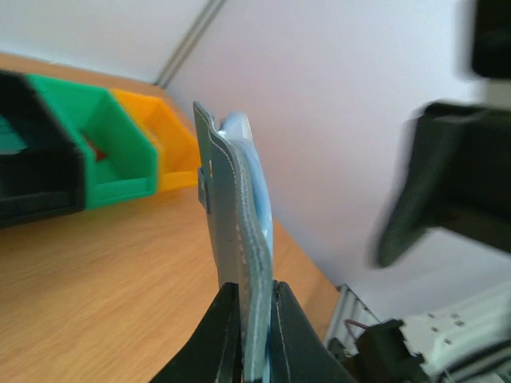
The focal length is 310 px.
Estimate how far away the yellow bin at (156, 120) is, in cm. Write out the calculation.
Real size ~ 18.6 cm
Edge pixels: (143, 95), (187, 187)
Size in pixels = sqrt((187 - 143)**2 + (187 - 95)**2) = 102 px
Depth = focal length * real size / size in pixels = 310 * 18.6 / 102 = 56.5 cm
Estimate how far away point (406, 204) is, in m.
0.13
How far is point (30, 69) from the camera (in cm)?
53.0
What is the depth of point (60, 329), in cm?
28.9
